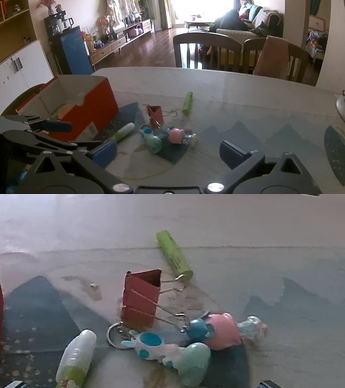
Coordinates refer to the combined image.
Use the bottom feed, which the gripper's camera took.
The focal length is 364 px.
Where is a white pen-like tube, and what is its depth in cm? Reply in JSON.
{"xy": [64, 387], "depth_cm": 26.3}
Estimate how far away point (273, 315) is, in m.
0.38
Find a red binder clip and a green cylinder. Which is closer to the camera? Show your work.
Red binder clip: at (141, 297), depth ≈ 32.4 cm
Green cylinder: at (174, 251), depth ≈ 41.3 cm
Depths: 32.4 < 41.3
Answer: red binder clip
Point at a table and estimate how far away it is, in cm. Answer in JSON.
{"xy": [315, 247], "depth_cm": 49.9}
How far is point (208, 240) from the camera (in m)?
0.47
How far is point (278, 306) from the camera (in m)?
0.39
